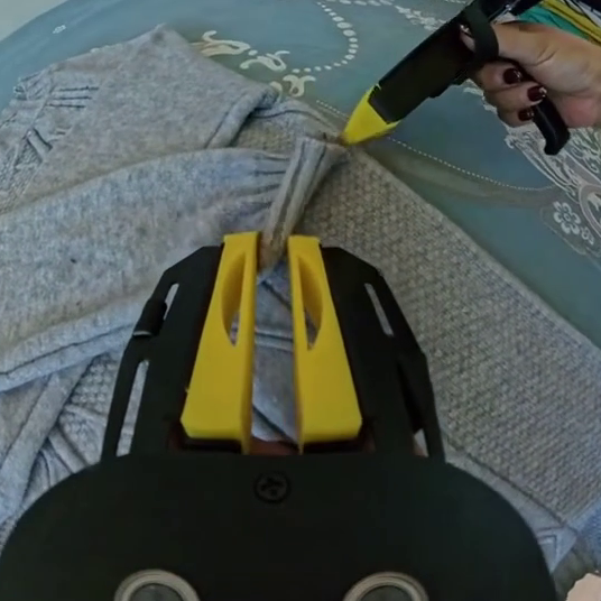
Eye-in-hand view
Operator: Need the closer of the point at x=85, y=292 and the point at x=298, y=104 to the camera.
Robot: point at x=85, y=292
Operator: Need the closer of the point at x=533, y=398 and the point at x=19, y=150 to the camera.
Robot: point at x=533, y=398
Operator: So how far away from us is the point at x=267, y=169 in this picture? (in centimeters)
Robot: 18.3
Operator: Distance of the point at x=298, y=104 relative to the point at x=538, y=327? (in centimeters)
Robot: 22.3
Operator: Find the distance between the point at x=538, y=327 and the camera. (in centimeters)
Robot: 17.1
